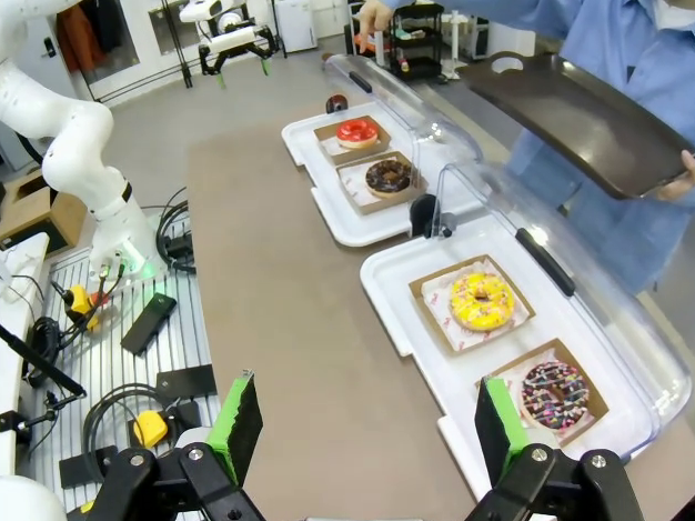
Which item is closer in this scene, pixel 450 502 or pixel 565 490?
pixel 565 490

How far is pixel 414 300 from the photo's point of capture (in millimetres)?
589

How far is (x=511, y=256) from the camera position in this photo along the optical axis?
62.3 cm

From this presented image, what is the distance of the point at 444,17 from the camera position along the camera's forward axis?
2801 millimetres

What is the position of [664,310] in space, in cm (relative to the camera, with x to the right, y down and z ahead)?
(148.4, 22.2, 146.1)

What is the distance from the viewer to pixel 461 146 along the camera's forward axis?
562 millimetres

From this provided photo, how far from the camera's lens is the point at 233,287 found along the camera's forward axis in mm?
656

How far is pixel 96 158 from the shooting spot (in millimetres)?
690

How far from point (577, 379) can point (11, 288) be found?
1261 mm

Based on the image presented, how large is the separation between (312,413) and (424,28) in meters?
3.200

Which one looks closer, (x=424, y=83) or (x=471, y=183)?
(x=471, y=183)

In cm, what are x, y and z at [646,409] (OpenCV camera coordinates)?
(28.2, 13.7, 28.5)

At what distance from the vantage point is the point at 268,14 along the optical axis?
3.480 m

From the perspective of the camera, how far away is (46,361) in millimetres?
520

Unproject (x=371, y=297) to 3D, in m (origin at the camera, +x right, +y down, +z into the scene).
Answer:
(0.035, 0.053, 0.583)

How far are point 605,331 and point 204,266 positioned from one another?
62.7 centimetres

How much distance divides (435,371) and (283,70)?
3.443m

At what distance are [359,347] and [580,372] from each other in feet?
1.005

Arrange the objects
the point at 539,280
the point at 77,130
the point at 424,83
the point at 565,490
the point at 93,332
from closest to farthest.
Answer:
the point at 565,490, the point at 539,280, the point at 77,130, the point at 93,332, the point at 424,83

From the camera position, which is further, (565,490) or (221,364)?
(221,364)

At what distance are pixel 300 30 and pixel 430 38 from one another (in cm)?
143.4

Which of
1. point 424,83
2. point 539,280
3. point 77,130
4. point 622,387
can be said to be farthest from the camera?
point 424,83

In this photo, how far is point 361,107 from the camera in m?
0.970
